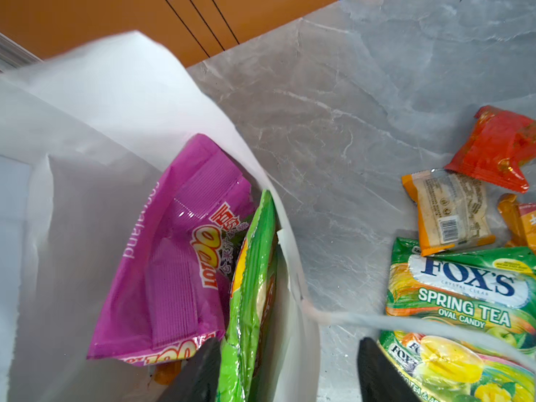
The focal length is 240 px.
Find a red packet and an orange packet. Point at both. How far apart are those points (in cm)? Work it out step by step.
Red packet: pixel (510, 138), depth ≈ 23.3 cm
Orange packet: pixel (534, 221), depth ≈ 23.1 cm
Gap in the image plane ≈ 7.7 cm
Depth gap = 23.3 - 23.1 = 0.2 cm
Straight-line distance = √(gap in the image plane² + depth gap²) = √(7.7² + 0.2²) = 7.7 cm
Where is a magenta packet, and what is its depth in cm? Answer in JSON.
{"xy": [166, 303], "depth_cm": 13.7}
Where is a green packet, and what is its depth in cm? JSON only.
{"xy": [256, 266], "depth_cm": 13.1}
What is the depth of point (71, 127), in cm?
12.7
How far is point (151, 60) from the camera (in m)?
0.105
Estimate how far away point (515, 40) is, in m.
0.294
